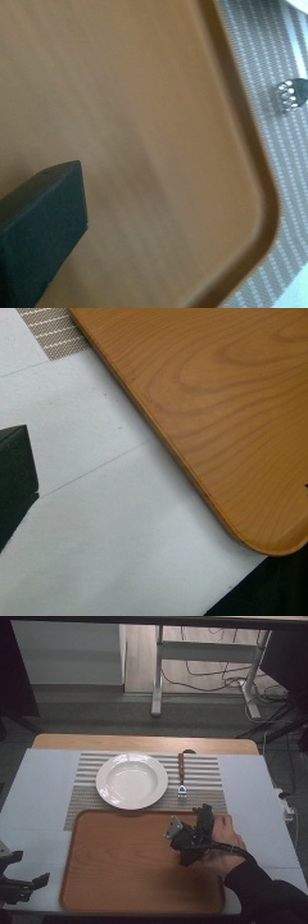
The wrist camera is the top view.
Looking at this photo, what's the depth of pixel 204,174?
6.3 in

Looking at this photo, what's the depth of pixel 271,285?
7.6 in

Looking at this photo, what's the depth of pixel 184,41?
6.0 in

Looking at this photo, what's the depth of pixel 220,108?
6.5 in

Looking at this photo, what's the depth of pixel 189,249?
6.0 in

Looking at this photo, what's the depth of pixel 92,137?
5.1 in

